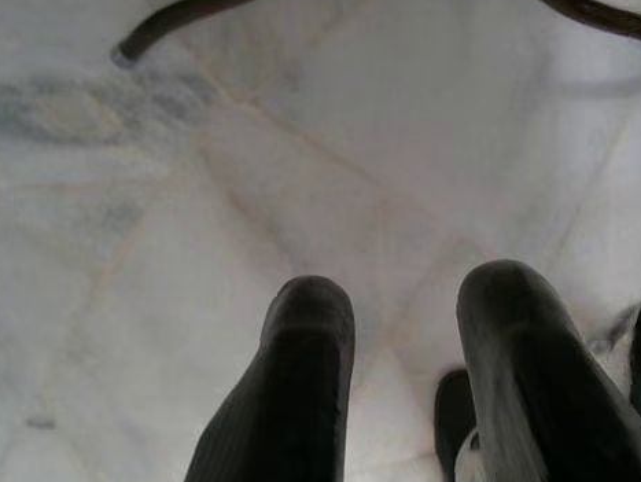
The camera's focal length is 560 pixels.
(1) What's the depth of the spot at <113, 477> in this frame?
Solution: 0.656 m.
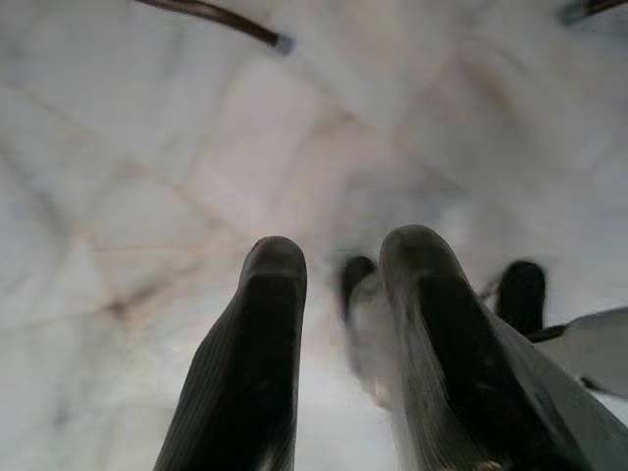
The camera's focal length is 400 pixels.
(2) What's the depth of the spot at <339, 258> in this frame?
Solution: 0.665 m.
